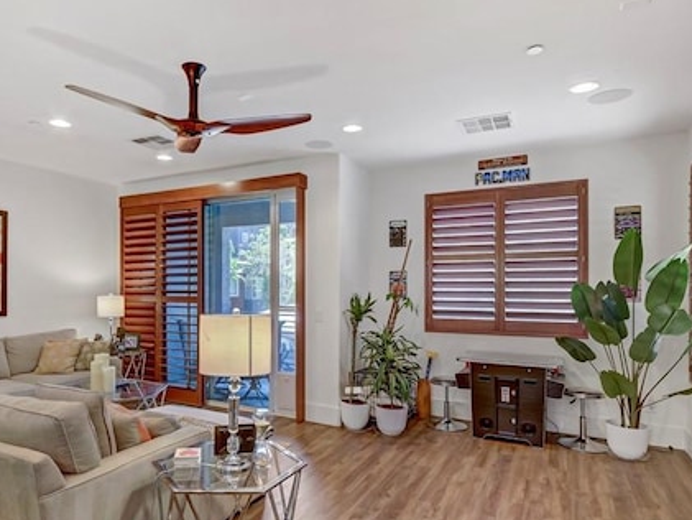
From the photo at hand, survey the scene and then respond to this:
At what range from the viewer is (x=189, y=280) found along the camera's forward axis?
5.62 metres

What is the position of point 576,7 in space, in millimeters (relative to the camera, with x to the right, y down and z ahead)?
(1069, -1185, 2538)

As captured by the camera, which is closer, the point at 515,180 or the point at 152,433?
the point at 152,433

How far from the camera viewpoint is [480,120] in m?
4.13

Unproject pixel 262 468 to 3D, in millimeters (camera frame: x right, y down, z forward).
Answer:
(-385, 948, 2143)

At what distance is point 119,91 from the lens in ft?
10.6

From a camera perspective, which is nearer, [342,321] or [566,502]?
[566,502]

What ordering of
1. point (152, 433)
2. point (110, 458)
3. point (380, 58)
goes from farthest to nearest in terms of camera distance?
point (380, 58) > point (152, 433) > point (110, 458)

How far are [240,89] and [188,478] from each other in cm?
244

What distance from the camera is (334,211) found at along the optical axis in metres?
5.01

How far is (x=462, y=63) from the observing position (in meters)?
3.07

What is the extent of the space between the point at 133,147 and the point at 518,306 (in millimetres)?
4080

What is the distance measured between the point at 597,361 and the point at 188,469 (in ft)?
13.3

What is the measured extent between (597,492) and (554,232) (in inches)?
94.8

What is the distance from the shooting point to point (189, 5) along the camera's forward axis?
91.8 inches

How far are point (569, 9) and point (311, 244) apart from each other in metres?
3.09

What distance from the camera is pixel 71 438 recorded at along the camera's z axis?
187 centimetres

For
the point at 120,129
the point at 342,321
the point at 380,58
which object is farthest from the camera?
the point at 342,321

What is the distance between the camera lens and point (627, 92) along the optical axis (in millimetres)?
3650

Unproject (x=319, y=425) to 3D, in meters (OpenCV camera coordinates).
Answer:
(-0.28, 1.69, 4.90)

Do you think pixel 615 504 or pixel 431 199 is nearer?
pixel 615 504

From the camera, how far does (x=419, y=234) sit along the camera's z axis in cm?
552

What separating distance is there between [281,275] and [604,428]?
3.40 m
